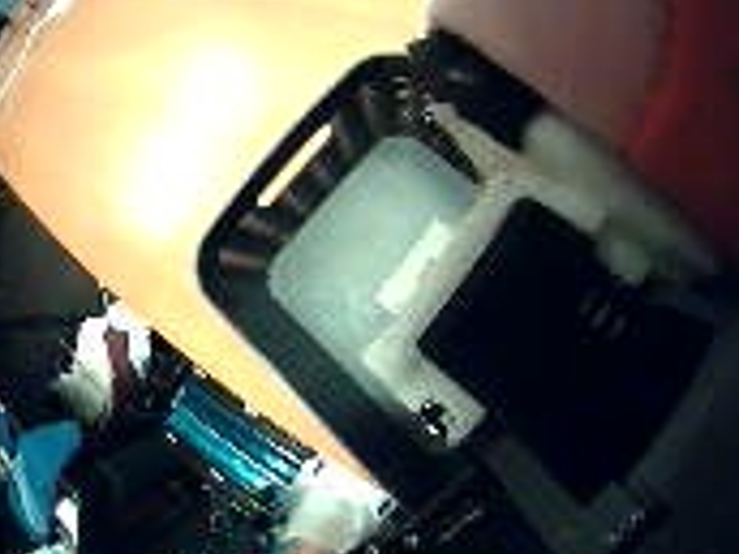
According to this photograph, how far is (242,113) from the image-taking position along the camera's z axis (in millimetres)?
441

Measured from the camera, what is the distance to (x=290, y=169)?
1.371 feet

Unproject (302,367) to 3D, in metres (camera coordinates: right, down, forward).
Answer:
(-0.065, 0.091, 0.309)

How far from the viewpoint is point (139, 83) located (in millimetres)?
483

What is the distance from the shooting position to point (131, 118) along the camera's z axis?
477mm

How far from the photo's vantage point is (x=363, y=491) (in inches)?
15.61

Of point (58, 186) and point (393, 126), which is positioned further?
point (58, 186)

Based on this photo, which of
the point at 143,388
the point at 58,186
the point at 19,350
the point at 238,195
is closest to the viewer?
the point at 238,195

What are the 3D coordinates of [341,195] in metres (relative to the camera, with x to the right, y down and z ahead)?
(-0.033, -0.104, 0.406)

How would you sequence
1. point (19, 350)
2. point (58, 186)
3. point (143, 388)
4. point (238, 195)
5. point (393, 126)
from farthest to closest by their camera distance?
point (19, 350) > point (143, 388) > point (58, 186) > point (393, 126) > point (238, 195)

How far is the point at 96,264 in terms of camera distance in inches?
18.01

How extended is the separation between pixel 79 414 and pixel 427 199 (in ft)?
4.644

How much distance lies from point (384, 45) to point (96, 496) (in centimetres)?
89.8

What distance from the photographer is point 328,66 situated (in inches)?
16.92

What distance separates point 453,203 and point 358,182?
0.119 meters

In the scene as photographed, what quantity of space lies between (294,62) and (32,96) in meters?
0.954

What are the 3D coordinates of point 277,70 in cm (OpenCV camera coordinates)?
(-12.8, -32.6, 44.1)

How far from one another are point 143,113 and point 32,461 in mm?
690

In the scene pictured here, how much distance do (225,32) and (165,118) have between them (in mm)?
197

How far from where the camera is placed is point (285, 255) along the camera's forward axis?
408mm

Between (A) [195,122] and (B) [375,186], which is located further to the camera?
(A) [195,122]

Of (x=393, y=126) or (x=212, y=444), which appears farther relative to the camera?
(x=212, y=444)

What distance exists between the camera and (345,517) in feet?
1.150
